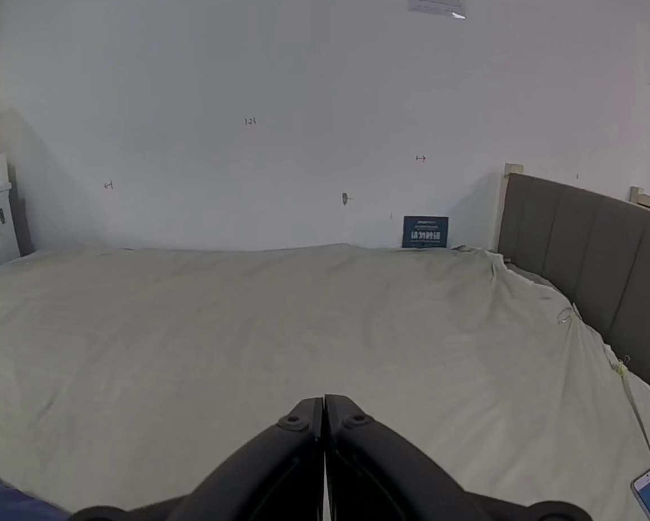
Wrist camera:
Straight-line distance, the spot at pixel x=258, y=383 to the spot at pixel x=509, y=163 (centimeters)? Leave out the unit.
117.2

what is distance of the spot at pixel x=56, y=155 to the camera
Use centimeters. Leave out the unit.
108.1

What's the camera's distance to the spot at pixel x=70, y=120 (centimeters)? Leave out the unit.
103.0

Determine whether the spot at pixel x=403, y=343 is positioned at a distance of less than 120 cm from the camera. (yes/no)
Yes.

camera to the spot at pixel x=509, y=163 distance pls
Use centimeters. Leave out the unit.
108.3

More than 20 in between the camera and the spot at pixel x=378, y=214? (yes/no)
Yes.

